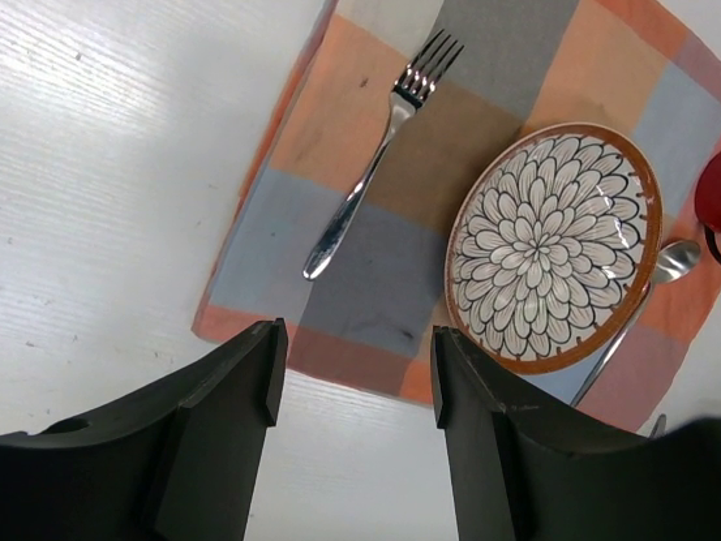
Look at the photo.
Ranking the surface at (95, 166) and the surface at (267, 284) by depth, the farther comes out as the surface at (267, 284).
Comparing how far the surface at (94, 287) and the surface at (258, 327) are from the camera, the farther is the surface at (94, 287).
In this photo, of the surface at (515, 262) and the surface at (78, 124), the one closer to the camera is the surface at (78, 124).
A straight line from the surface at (515, 262) to the surface at (194, 305) would be 25.4 cm long.
The scene depth at the surface at (194, 305) is 35.6 cm.
The direct distance between the surface at (95, 166) and the surface at (267, 284) works out to 13.0 cm.
